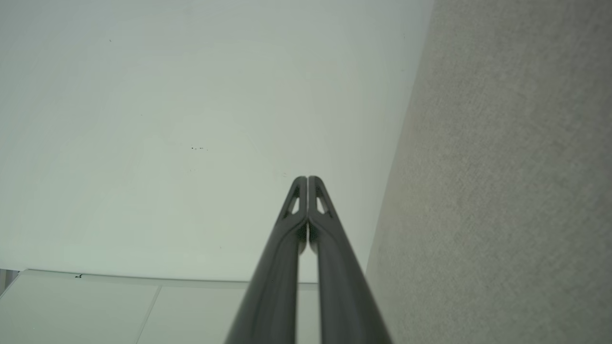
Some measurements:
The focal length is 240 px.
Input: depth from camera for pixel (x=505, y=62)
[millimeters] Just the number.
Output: 165
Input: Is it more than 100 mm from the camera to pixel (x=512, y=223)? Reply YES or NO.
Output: YES
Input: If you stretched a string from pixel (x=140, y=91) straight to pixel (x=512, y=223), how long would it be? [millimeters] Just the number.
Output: 740
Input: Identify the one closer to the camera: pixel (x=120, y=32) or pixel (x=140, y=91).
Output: pixel (x=120, y=32)
